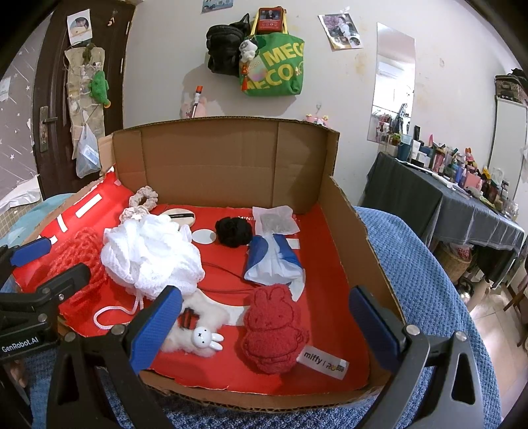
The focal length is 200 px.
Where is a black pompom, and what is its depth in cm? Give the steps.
Location: (233, 231)
Edges: (217, 236), (251, 226)
Span in the image = sqrt((251 - 217)^2 + (236 - 226)^2) = 35 px
True span ≈ 4.1 cm
Depth = focal length * true span / span in the image = 200 * 4.1 / 35 = 23.4 cm
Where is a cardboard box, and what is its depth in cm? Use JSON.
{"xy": [228, 161], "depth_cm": 27.1}
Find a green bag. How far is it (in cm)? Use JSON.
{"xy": [276, 69], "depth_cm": 77.5}
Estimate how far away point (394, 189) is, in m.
0.869
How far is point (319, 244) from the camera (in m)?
0.227
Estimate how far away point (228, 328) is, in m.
0.146
